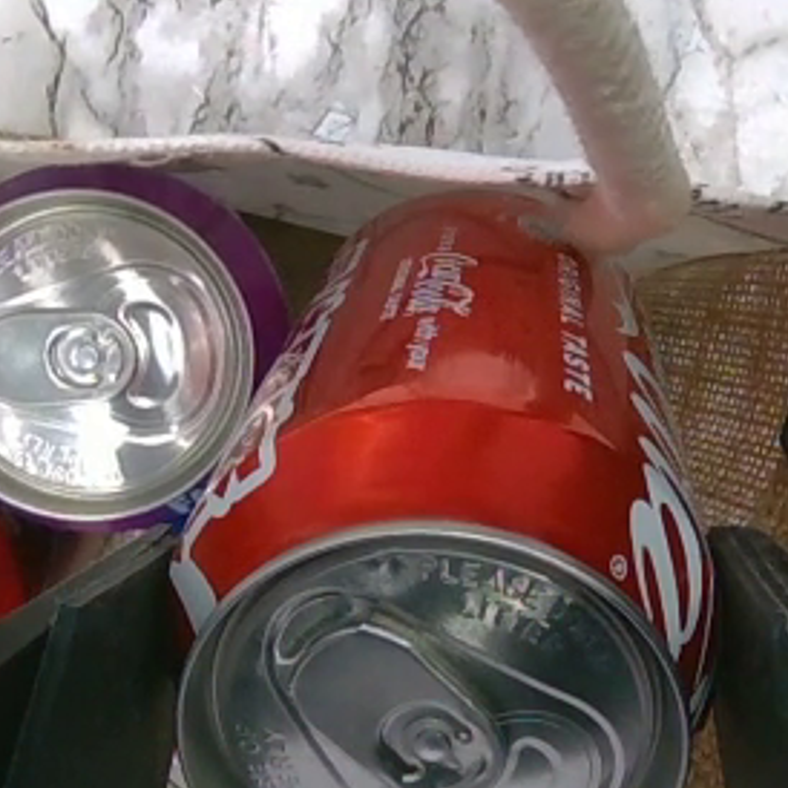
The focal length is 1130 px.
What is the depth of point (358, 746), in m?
0.12
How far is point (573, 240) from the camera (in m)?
0.17
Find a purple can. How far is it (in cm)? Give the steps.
Position in the image: (102, 314)
Opposite edges: (3, 498), (170, 176)
Span in pixels = √((170 − 3)² + (498 − 176)²) = 363 px
Physical span ≈ 6.0 cm
Distance from the camera = focal length × physical span / span in pixels = 1130 × 6.0 / 363 = 18.7 cm
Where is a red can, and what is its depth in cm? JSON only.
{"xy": [447, 570], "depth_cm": 11.0}
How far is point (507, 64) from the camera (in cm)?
30.0
